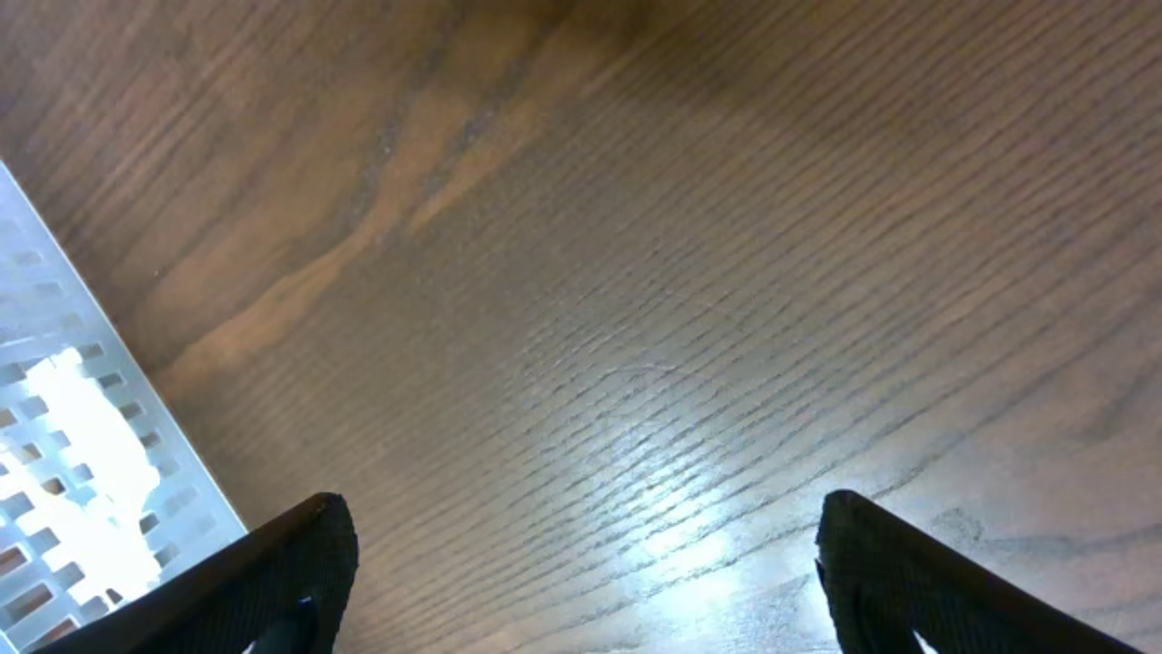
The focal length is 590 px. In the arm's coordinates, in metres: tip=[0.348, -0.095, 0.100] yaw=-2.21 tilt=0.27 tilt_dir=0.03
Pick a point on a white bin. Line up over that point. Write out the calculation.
White bin: pixel (75, 453)
Spot straight below the gripper: (632, 357)
Gap right in the image ~ -0.195 m
Gap up in the image ~ -0.036 m
Image right, in the arm's axes = (cos(yaw), sin(yaw)) = (cos(-2.21), sin(-2.21)) = (-0.597, -0.803)
Image up, in the arm's axes = (-sin(yaw), cos(yaw)) = (0.803, -0.597)
Move = gap right * image right + gap up * image up = -0.195 * (-0.597, -0.803) + (-0.036) * (0.803, -0.597) = (0.088, 0.178) m
New position = tip + move = (0.348, -0.095) + (0.088, 0.178) = (0.436, 0.083) m
Length of the move = sqrt(0.088**2 + 0.178**2) = 0.199 m
Already lined up (within 0.02 m)? 0.199 >= 0.02, so no
